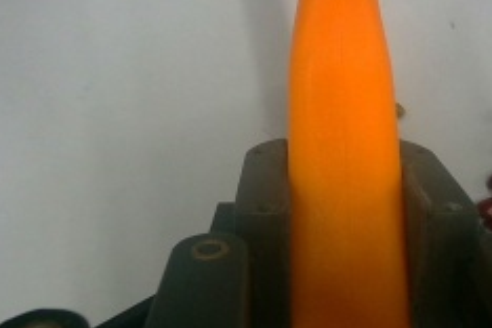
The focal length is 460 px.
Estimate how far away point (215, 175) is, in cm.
15.9
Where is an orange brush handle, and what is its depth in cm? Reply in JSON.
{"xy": [347, 205], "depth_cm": 8.2}
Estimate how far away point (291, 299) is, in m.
0.082
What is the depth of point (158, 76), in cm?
17.0
